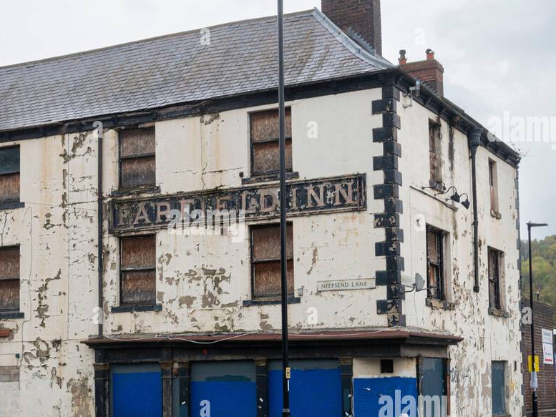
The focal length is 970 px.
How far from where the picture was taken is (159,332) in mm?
23509

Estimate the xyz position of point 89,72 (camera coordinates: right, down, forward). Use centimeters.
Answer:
(-534, -385, 2733)

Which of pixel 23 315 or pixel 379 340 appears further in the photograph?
pixel 23 315

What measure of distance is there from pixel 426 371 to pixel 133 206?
8.22 meters

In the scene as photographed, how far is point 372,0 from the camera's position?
82.6ft

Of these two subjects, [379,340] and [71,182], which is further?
[71,182]

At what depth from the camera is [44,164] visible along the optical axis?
25.5 metres

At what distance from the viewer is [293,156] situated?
2288 centimetres

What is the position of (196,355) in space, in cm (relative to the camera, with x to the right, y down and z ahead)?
(-194, 352, 2299)

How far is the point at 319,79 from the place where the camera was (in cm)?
2260

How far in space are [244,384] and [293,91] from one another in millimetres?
6961

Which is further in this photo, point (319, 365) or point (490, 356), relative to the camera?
point (490, 356)

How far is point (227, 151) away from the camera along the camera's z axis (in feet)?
77.0

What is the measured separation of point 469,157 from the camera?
2760 centimetres

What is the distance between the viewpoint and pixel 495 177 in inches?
1176

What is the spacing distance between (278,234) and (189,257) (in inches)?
91.0

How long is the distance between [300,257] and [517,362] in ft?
36.5

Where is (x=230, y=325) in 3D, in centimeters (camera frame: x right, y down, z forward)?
(-113, 276, 2282)

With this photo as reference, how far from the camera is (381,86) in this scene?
73.0 feet

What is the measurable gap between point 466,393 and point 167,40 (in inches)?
492

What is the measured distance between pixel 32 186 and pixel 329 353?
31.0 ft
